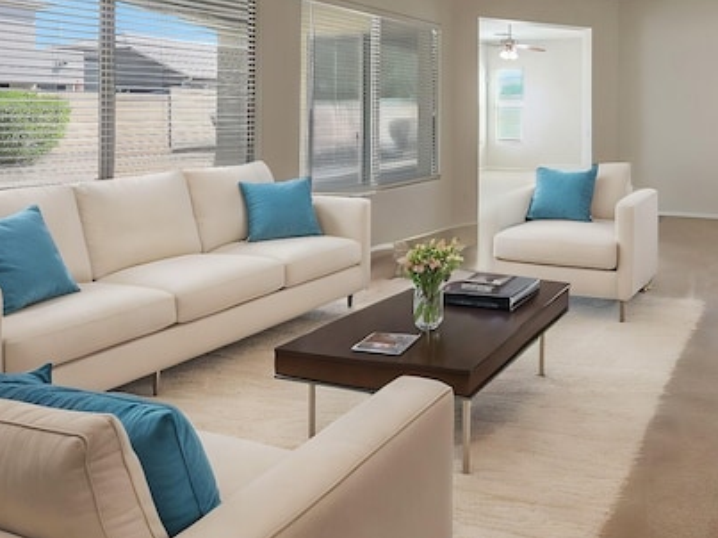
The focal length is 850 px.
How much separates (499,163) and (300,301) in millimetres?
11201

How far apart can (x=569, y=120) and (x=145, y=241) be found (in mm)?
11288

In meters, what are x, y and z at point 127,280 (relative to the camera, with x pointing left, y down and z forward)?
(1.06, 0.05, 3.98)

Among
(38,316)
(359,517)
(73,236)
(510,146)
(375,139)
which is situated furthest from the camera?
(510,146)

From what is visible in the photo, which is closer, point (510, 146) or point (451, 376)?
point (451, 376)

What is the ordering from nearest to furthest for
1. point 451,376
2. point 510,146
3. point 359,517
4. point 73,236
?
point 359,517 < point 451,376 < point 73,236 < point 510,146

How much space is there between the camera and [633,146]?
9.98 metres

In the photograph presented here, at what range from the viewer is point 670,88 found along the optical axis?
9.67 m

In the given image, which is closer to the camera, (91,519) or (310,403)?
(91,519)

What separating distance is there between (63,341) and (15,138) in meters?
1.56

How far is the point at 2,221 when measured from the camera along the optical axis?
354 cm

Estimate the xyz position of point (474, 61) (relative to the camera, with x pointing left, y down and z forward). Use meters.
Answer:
(-1.21, -2.17, 8.76)

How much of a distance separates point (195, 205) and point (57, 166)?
738mm

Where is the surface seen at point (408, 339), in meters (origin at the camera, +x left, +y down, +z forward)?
(-0.18, 0.26, 3.09)

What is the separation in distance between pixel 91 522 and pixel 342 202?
4218 millimetres

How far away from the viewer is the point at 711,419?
3.33 metres

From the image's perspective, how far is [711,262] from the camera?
6.80 metres

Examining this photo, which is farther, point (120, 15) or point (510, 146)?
point (510, 146)

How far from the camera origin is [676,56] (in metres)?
9.58

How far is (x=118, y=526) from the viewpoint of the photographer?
3.64ft

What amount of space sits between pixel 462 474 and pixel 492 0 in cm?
696

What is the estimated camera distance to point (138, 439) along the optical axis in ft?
3.97

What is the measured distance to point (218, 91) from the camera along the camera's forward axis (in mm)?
5643
